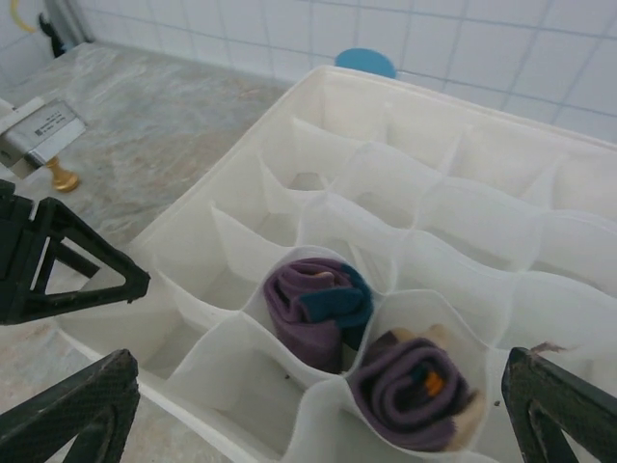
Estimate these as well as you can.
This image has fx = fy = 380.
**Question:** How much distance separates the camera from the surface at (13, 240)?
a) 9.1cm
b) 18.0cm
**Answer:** b) 18.0cm

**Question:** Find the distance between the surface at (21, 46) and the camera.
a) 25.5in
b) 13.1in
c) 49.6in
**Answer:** a) 25.5in

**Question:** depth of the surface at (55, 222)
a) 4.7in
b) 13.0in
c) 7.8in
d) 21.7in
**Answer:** c) 7.8in

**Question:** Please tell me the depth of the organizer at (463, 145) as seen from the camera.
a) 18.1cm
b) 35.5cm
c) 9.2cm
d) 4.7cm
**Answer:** b) 35.5cm

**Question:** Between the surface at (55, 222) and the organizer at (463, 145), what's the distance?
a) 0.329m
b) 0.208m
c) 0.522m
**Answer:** a) 0.329m

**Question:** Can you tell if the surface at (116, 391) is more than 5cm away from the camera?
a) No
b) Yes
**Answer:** b) Yes

